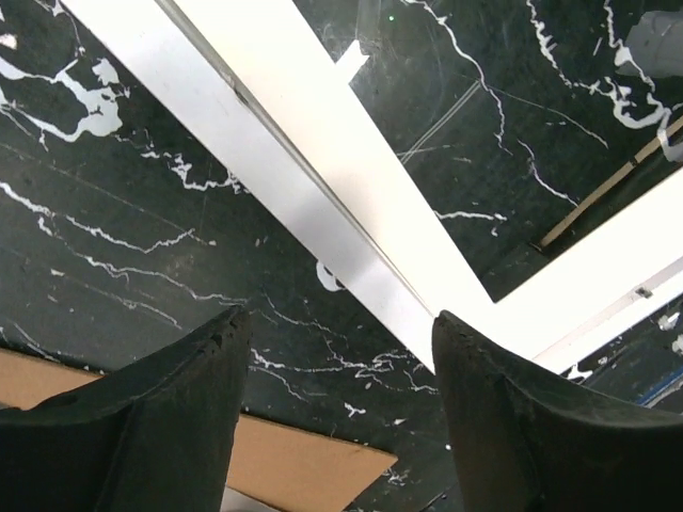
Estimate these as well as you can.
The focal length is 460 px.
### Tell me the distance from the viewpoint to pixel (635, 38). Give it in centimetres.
Looks like 18.2 centimetres.

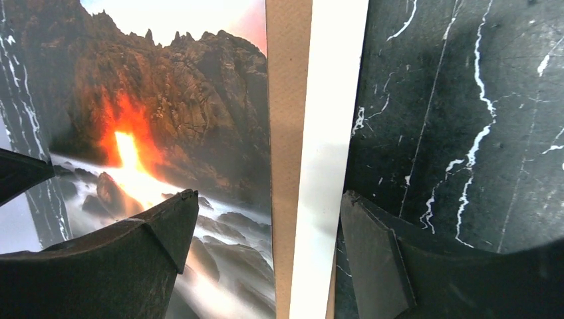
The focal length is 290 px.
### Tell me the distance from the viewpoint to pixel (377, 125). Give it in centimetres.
Looks like 13.3 centimetres.

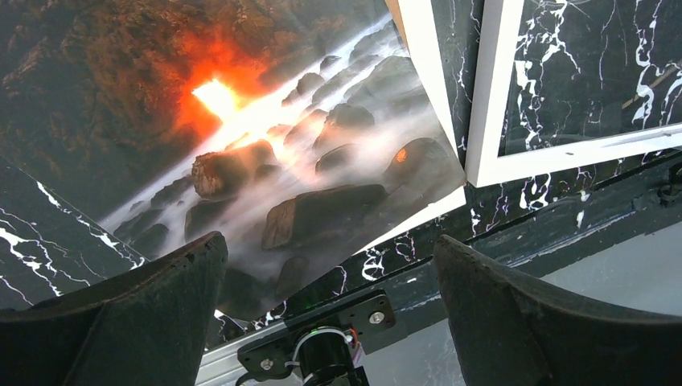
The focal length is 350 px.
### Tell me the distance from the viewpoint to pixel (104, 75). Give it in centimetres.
Looks like 24.4 centimetres.

